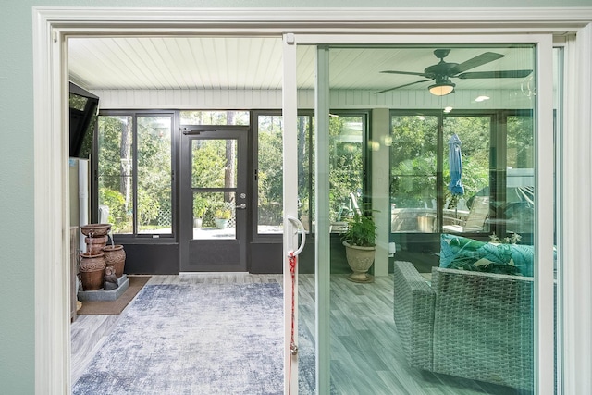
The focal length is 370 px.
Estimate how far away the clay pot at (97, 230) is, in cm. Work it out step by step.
Edge pixels: (80, 230), (110, 230)
Actual size ≈ 34.3 cm
Apparent size = 110 - 80 = 30 px
Depth = focal length · actual size / apparent size = 370 · 34.3 / 30 = 423.0 cm
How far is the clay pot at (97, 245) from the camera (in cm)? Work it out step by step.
Edge pixels: (84, 241), (107, 241)
Actual size ≈ 26.7 cm
Apparent size = 107 - 84 = 23 px
Depth = focal length · actual size / apparent size = 370 · 26.7 / 23 = 429.5 cm
